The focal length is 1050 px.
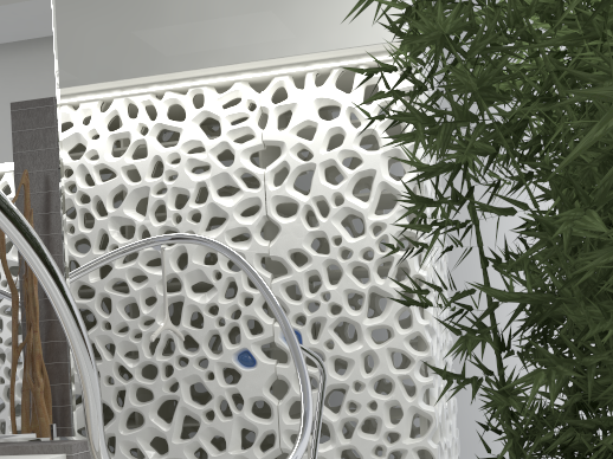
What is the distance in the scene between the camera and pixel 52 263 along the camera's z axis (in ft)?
8.55

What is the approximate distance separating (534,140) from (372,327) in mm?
4111

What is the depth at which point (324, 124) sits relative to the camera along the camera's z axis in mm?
6760

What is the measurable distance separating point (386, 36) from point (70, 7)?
6.81 feet

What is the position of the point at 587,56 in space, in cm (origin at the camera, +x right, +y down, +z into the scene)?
(62, -38, 238)

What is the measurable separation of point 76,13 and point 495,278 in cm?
396

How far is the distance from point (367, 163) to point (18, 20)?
8.41 feet

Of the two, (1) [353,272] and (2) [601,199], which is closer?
(2) [601,199]

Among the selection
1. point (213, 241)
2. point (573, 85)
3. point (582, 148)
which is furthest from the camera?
point (213, 241)

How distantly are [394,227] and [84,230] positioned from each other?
2133 mm

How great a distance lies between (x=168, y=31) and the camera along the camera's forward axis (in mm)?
6644

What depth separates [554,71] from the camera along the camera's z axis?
2.60 metres

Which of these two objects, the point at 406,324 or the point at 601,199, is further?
the point at 406,324

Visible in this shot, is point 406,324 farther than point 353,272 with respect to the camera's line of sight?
Yes

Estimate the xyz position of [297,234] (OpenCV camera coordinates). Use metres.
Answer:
(-0.06, 0.04, 6.73)

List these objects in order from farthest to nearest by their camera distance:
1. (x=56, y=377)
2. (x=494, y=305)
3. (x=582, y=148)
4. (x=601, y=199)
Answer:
(x=56, y=377), (x=494, y=305), (x=601, y=199), (x=582, y=148)

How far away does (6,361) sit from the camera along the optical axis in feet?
15.4

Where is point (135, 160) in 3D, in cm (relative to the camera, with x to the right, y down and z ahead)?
(-116, -47, 710)

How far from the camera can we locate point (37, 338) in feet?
15.3

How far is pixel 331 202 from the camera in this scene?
22.0ft

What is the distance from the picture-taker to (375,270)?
6.63m

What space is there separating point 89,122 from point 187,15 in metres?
1.57

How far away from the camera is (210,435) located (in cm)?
679
